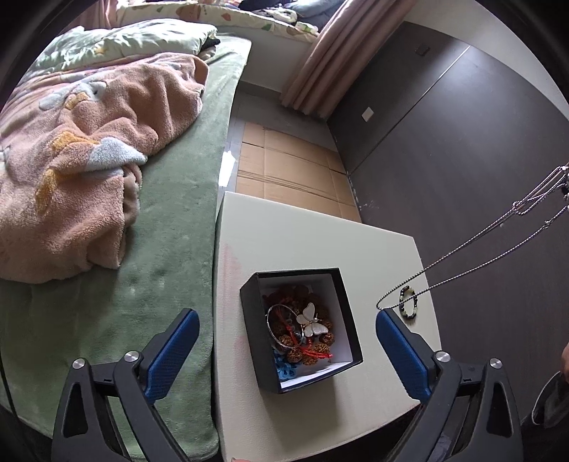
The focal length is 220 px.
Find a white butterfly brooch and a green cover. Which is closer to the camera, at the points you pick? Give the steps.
White butterfly brooch: pixel (307, 320), depth: about 23.4 cm
Green cover: pixel (145, 288), depth: about 19.2 cm
Comparison: 19.2 < 23.4
Closer: green cover
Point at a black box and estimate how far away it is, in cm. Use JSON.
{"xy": [324, 283], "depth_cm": 25.2}
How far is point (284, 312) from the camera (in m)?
0.228
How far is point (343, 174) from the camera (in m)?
1.288
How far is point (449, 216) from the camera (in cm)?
65.8
